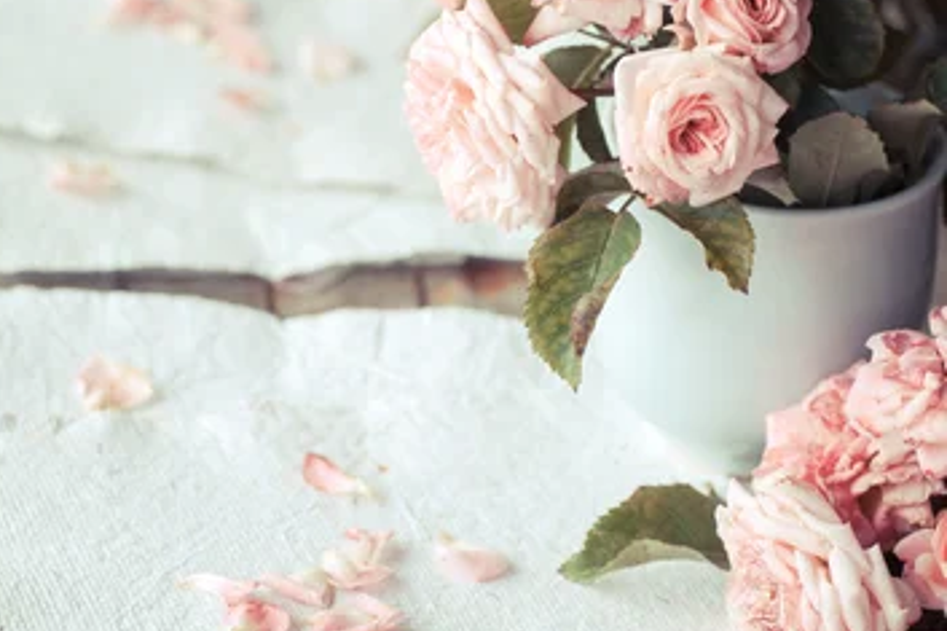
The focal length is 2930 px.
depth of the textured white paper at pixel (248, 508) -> Roughly 67.2 cm from the viewpoint.
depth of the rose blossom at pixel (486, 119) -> Roughly 60.5 cm from the viewpoint.
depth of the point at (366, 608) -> Roughly 64.0 cm from the viewpoint.
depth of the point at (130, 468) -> Roughly 68.3 cm from the viewpoint.
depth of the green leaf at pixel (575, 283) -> Roughly 61.8 cm from the viewpoint.
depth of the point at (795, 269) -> Roughly 65.3 cm from the viewpoint.
